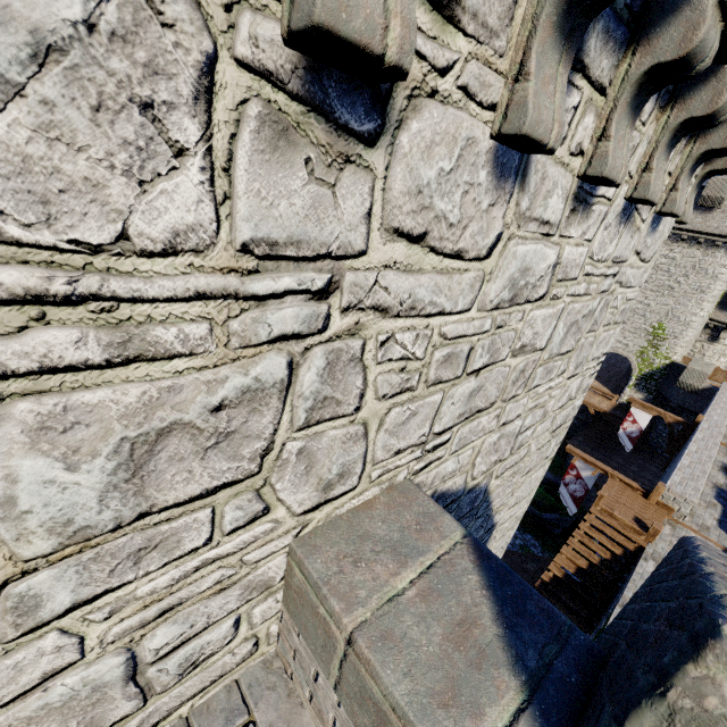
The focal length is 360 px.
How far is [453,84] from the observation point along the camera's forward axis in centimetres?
132

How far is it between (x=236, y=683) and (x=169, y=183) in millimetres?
2730

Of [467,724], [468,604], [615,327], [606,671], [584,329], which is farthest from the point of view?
[615,327]

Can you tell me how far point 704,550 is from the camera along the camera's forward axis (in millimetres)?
1555

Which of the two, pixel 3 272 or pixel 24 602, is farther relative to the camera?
pixel 24 602

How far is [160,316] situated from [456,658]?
1807 mm

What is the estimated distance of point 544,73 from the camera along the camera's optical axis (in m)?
1.45

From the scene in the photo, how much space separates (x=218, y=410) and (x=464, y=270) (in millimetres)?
1355

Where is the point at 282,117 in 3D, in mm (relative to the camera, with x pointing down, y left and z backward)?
(-676, 223, -999)

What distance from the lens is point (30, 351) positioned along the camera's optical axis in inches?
34.1

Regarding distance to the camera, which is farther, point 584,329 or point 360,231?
point 584,329

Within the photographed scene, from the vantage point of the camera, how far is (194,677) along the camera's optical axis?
6.32ft

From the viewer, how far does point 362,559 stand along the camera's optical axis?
1923mm

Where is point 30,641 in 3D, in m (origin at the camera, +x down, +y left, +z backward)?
(0.92, 1.10, -1.20)

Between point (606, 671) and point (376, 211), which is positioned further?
point (606, 671)

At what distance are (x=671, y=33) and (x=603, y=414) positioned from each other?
34530mm

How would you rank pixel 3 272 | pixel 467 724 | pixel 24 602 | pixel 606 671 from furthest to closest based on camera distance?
pixel 606 671
pixel 467 724
pixel 24 602
pixel 3 272

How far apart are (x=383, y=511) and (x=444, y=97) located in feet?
6.88

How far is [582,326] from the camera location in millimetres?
3627

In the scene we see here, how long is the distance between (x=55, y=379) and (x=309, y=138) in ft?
3.13

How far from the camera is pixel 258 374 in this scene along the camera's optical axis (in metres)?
1.33

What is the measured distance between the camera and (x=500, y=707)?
1.45 m

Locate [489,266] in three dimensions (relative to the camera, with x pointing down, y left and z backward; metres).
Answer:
(-0.54, -0.70, -2.02)
